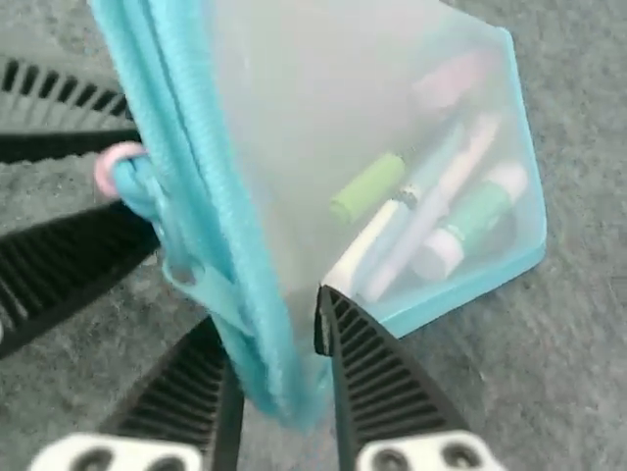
[request] Compared with the point at (20, 386), is the point at (565, 297) closer to the camera? Format: JSON
[reply] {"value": false}
[request] For my depth test, please say which of the point at (55, 234) and the point at (538, 329) is the farther object. Format: JSON
[reply] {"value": "point at (538, 329)"}
[request] How far does the camera sit from the point at (564, 372)? In meters, please. A rough figure will do. Format: JSON
[reply] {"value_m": 0.22}
[request] Depth reading at the point at (170, 49)? In meters, please. A rough figure will do. Format: JSON
[reply] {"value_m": 0.09}
[request] In the actual world, the point at (20, 386) is how far from the point at (170, 49)? In meters, please. A rough figure will do. Format: JSON
[reply] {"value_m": 0.17}
[request] From this vantage point, how far off is the point at (418, 291)? In meters, please. A rough figure will do. Format: JSON
[reply] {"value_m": 0.20}
[request] Find the real distance, not the image one, between the point at (418, 291) and the point at (55, 234). In meters, please. A rough figure will do. Format: JSON
[reply] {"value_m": 0.15}
